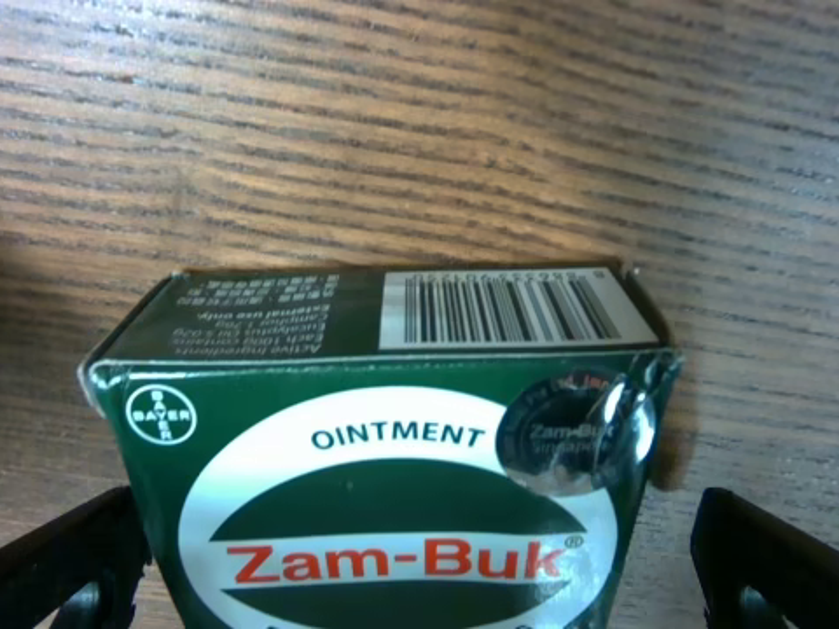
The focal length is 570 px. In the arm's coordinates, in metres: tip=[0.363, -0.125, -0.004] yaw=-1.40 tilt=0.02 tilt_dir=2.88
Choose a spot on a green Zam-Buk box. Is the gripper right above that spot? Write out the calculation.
Green Zam-Buk box: pixel (385, 425)
Going straight down, the gripper lands at: (419, 516)
Gap right in the image ≈ -0.004 m
Gap up in the image ≈ 0.034 m
Image right, in the arm's axes = (cos(yaw), sin(yaw)) = (cos(-1.40), sin(-1.40)) = (0.170, -0.985)
Image up, in the arm's axes = (-sin(yaw), cos(yaw)) = (0.985, 0.170)
Move = gap right * image right + gap up * image up = -0.004 * (0.170, -0.985) + 0.034 * (0.985, 0.170) = (0.033, 0.010) m
Target = tip + move = (0.363, -0.125) + (0.033, 0.010) = (0.396, -0.115) m
Length of the move = sqrt(0.033^2 + 0.010^2) = 0.034 m
Lined up (within 0.02 m)? 0.034 >= 0.02, so no
